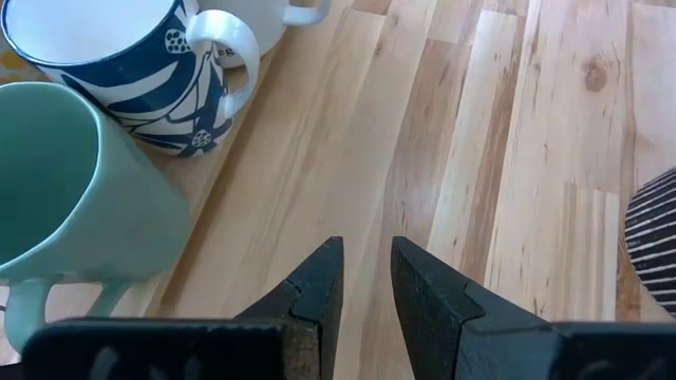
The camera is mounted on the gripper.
Prompt: The point at (322, 93) — depth?
Options: 95.0 cm | 17.9 cm | 31.2 cm | 54.5 cm
Response: 31.2 cm

Prompt: does the point at (145, 303) sit closer to the lens than the point at (58, 135) does
Options: No | Yes
Response: No

Prompt: Could you estimate how far the point at (601, 311) is from the camera?
Options: 13.1 cm | 23.4 cm
Response: 23.4 cm

Prompt: Next, the distance between the point at (58, 135) and the point at (624, 317).
Options: 36.3 cm | 20.8 cm
Response: 36.3 cm

Prompt: i need the depth for the point at (624, 317)
Options: 101.9 cm | 48.6 cm | 23.1 cm | 11.0 cm
Response: 23.1 cm

Prompt: Estimate the camera's range to the point at (423, 141).
Options: 28.8 cm | 19.2 cm
Response: 28.8 cm

Prompt: Find the depth of the point at (519, 39).
Options: 53.5 cm | 32.0 cm
Response: 32.0 cm

Prompt: Estimate the real-world distance between the point at (145, 303) and the point at (601, 311).
Options: 30.3 cm | 7.8 cm | 15.4 cm | 59.6 cm
Response: 30.3 cm

